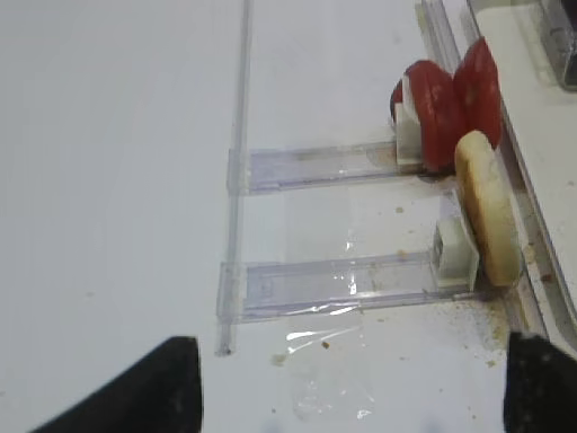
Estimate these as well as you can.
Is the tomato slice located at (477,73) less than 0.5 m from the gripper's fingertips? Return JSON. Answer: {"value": true}
